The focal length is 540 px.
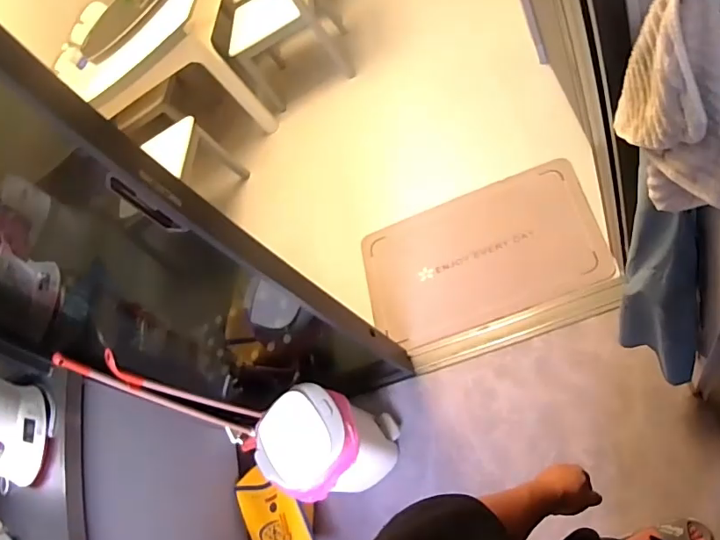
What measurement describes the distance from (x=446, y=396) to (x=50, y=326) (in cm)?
113.7

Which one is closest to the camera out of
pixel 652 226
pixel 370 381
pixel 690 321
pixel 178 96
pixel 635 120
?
pixel 635 120

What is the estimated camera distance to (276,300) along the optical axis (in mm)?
1663

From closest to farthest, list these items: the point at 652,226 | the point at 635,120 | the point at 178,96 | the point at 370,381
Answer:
the point at 635,120, the point at 652,226, the point at 370,381, the point at 178,96

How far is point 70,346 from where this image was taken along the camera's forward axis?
128.6 cm

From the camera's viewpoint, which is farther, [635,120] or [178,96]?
[178,96]

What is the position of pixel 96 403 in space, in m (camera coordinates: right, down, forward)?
(-0.698, 0.329, 1.256)

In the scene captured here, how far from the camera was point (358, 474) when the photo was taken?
5.034 feet

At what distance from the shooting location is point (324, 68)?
98.11 inches

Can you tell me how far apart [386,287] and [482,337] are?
378mm

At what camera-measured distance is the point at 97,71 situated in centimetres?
199.4

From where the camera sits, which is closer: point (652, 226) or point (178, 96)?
point (652, 226)

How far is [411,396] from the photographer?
62.62 inches

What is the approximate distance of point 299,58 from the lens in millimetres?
2618

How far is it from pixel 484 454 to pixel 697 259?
927 millimetres

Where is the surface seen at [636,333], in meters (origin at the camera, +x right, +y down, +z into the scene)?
(0.550, 0.127, 0.977)

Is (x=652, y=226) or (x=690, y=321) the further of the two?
(x=690, y=321)

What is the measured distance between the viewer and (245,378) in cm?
173.5

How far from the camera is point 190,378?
1.708 meters

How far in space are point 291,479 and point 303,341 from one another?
51.5 centimetres

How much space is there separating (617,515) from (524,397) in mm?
427

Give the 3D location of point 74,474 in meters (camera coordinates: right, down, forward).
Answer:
(-0.706, 0.465, 1.097)

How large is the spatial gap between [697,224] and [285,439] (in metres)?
1.066
